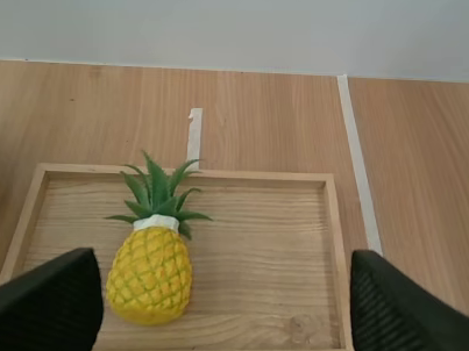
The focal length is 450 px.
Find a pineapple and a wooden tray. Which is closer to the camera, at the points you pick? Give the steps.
Pineapple: pixel (148, 286), depth ≈ 29.3 cm
Wooden tray: pixel (269, 296), depth ≈ 35.4 cm
Depths: 29.3 < 35.4
Closer to the camera: pineapple
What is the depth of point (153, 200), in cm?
33.9
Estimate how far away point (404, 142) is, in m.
0.473
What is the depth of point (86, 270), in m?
0.106
